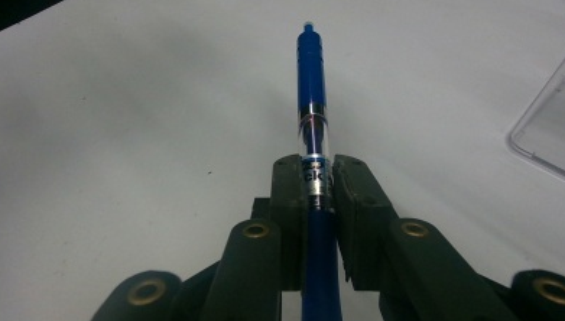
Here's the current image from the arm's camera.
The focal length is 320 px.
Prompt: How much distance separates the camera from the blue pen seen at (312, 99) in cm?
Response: 10.5cm

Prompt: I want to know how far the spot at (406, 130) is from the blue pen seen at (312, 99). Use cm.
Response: 7.5cm

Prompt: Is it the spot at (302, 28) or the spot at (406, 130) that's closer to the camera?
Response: the spot at (406, 130)

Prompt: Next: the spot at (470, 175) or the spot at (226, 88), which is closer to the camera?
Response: the spot at (470, 175)

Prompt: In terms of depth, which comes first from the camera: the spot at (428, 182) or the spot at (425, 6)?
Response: the spot at (428, 182)

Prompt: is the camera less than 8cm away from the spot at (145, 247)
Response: no

